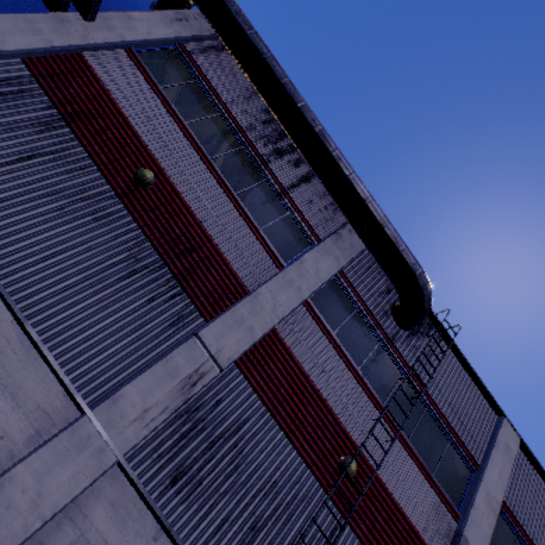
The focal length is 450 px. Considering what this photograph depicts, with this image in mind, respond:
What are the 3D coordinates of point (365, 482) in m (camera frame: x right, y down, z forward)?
(2.17, 4.88, 10.48)

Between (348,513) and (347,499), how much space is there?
0.89 ft

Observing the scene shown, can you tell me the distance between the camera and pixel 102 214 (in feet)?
30.6

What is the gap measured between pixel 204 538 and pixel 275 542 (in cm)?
153

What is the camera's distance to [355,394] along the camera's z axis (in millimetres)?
11379

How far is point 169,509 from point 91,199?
6143 millimetres

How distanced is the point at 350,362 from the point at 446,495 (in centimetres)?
433

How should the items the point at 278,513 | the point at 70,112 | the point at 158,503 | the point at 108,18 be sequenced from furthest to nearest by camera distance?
the point at 108,18 → the point at 70,112 → the point at 278,513 → the point at 158,503

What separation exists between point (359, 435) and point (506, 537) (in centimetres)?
598

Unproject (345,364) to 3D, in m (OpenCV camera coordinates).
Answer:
(1.91, 2.36, 11.61)

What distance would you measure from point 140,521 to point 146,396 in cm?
201

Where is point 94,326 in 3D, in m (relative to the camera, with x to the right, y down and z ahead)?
(-3.29, 0.99, 8.34)

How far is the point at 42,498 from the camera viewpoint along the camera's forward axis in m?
6.73

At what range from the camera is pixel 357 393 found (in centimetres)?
1142

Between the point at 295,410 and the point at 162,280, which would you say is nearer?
the point at 162,280

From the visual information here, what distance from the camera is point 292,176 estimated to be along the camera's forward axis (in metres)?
13.4

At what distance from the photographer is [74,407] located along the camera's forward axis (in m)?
7.64

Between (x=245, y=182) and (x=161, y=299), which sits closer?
(x=161, y=299)

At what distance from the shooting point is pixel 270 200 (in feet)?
41.3

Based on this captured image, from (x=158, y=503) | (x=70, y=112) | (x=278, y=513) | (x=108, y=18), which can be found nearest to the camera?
(x=158, y=503)

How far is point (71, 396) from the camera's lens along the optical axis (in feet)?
24.7

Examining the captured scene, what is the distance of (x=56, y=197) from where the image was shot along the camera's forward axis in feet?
29.2

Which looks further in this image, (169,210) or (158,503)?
(169,210)
